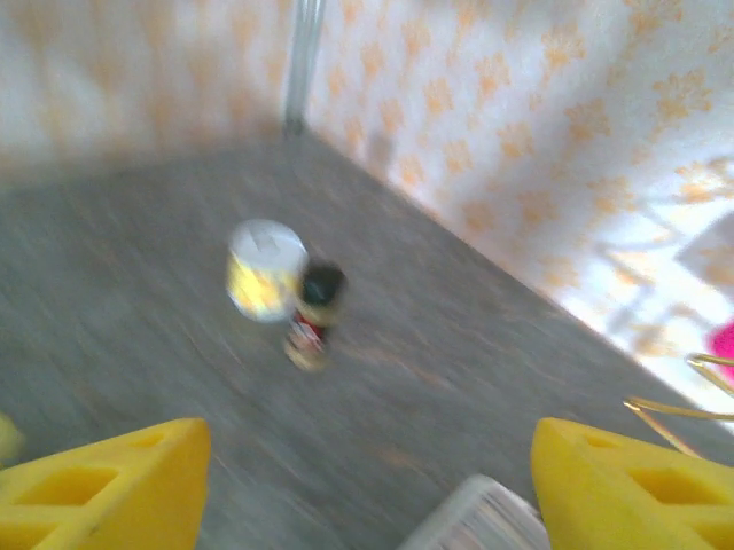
> What's the camera's distance to point 438,52 (centimetres)?
64.0 centimetres
> What distance is point 78,212 from the camera at (centimetres)?
52.4 centimetres
> how far between point 470,481 and point 438,52
[centimetres]
55.8 centimetres
> Quick check: how far is point 697,29 from point 601,354 (centimetres)?
36.8 centimetres
> Estimate how far from the lens point 601,354 is. [centimetres]
56.5 centimetres
